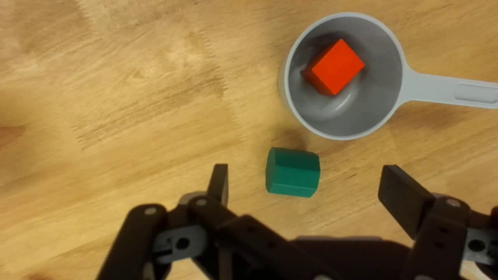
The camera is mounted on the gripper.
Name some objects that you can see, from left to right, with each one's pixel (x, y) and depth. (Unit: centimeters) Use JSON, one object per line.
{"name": "green hexagonal block", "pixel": [293, 172], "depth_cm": 22.7}
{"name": "red cube", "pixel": [330, 71], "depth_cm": 21.5}
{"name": "gray measuring cup", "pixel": [386, 82], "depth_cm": 21.5}

